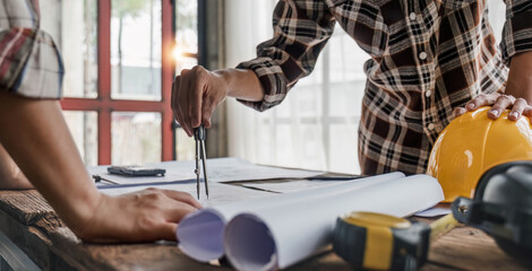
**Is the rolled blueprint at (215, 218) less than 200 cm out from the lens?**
Yes

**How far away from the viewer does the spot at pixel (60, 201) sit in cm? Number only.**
117.2

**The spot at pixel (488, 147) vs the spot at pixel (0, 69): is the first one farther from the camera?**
Yes

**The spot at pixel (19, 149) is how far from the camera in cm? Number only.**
114.1

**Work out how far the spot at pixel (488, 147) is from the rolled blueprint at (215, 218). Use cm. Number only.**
62.1

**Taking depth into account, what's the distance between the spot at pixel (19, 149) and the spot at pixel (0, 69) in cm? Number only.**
14.5

